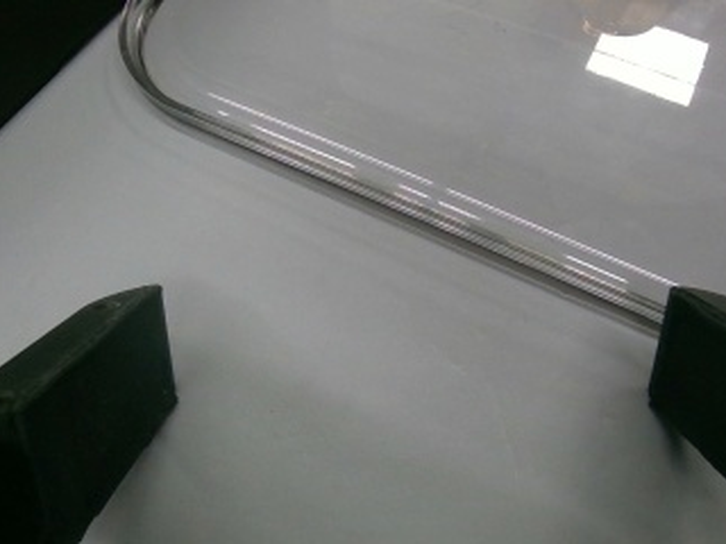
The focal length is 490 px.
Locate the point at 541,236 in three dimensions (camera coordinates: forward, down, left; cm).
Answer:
(15.4, -1.1, -5.6)

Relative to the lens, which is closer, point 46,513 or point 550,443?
point 46,513

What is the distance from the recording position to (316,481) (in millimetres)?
128

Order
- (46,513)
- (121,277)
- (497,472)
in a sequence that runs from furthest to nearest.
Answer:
1. (121,277)
2. (497,472)
3. (46,513)

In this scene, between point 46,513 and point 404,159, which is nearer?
point 46,513

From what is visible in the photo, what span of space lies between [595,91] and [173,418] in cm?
17.3

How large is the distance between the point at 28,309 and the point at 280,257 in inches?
3.05

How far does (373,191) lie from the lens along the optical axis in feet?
0.53

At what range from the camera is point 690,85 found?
17.5 cm

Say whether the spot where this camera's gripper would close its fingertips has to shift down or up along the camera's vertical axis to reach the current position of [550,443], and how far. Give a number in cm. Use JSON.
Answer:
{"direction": "down", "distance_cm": 3.7}

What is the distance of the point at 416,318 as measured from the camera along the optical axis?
5.69 inches

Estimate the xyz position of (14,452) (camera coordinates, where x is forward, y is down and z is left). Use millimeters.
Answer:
(67, 25, 47)

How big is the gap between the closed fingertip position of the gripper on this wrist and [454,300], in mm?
38

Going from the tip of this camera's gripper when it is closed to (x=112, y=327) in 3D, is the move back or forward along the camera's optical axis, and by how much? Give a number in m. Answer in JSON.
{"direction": "back", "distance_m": 0.027}

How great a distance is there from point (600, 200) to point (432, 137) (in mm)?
59

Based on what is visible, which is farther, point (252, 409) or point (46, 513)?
point (252, 409)

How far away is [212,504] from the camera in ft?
0.42

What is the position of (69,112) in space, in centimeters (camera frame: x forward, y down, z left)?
(17.7, -5.7, 10.5)

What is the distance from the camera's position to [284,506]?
12.6 centimetres

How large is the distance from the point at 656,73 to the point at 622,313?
96mm

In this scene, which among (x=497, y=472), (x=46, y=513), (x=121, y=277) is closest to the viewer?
(x=46, y=513)

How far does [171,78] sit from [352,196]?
84 millimetres

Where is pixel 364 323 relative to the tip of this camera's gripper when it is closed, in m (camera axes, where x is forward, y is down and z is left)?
(0.032, 0.006, 0.010)

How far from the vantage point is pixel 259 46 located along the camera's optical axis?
186 millimetres

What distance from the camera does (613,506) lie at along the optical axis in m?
0.12

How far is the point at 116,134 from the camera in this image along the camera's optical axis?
0.17 m

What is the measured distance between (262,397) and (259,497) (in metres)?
0.03
